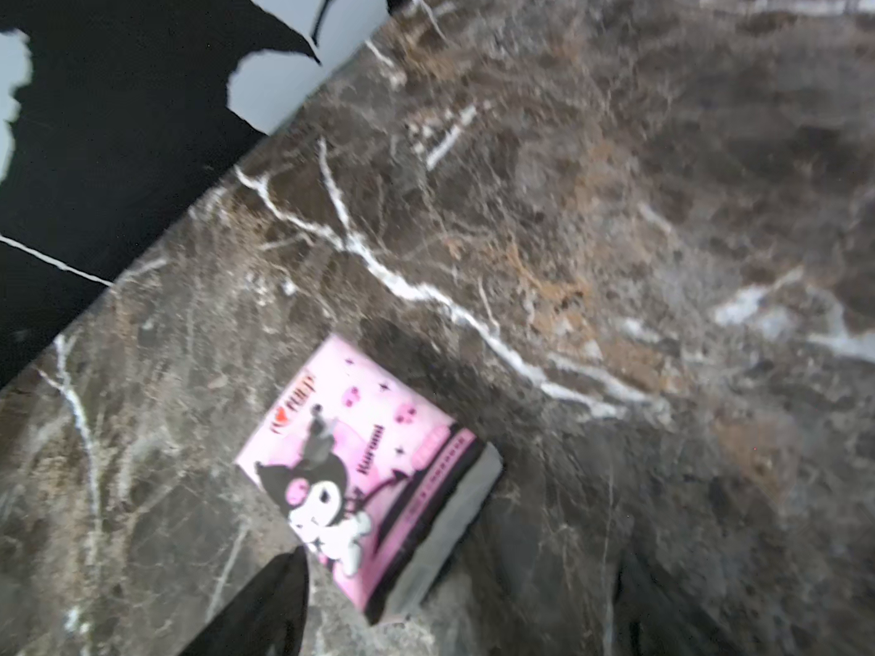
> my fingertips and the pink cartoon pack: how far apart?
A) 10.3 centimeters
B) 6.0 centimeters
C) 3.5 centimeters
D) 2.1 centimeters
C
